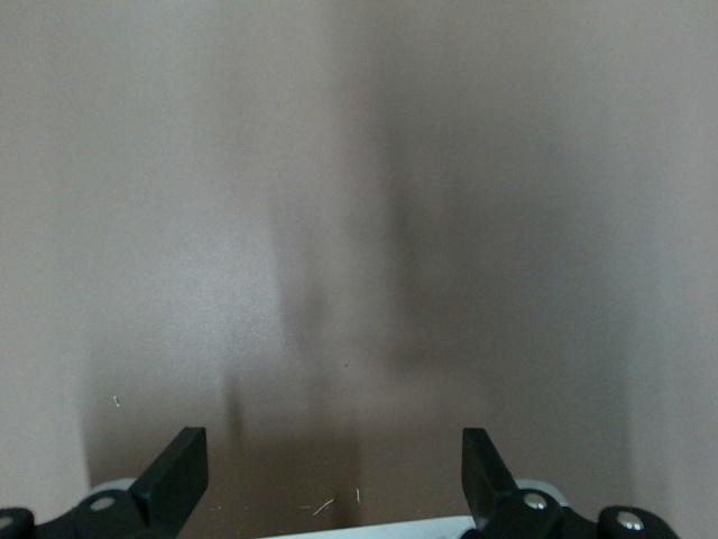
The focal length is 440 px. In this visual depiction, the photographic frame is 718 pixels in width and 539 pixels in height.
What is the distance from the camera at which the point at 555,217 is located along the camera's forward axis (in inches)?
11.23

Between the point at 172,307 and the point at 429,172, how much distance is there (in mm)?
184

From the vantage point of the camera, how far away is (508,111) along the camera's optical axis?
0.28 m

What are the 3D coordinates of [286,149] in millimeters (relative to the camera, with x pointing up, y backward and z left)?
(78, -273, 48)

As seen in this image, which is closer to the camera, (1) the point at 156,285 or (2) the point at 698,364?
(1) the point at 156,285

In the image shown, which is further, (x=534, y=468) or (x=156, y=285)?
(x=534, y=468)

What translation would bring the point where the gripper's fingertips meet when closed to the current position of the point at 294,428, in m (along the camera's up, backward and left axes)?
(-0.038, -0.118, 0.034)

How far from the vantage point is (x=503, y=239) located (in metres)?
0.28

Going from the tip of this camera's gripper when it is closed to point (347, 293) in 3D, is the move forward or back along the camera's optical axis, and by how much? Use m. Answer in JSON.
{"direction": "forward", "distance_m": 0.116}

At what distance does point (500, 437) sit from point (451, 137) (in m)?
0.20

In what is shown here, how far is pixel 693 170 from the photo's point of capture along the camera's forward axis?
28.9 centimetres

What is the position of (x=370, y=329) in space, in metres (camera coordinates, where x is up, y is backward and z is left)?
(-0.036, -0.282, -0.005)

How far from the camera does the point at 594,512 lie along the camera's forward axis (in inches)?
11.66

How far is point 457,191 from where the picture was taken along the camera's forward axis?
0.28 metres

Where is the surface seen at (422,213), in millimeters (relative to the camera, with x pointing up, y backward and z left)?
(39, -280, -38)

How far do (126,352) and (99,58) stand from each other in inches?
7.13

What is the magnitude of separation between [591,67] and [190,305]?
0.989 feet

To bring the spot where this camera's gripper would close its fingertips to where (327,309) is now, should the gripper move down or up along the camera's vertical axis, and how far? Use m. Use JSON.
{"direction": "up", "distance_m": 0.040}

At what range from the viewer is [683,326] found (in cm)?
29.3

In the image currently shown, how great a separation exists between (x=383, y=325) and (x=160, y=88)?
202mm

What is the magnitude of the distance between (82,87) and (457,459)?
33.5cm

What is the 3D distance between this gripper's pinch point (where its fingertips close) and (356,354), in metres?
0.12

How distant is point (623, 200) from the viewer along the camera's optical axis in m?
0.29

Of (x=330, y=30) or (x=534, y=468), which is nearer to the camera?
(x=330, y=30)

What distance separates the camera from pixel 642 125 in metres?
0.28
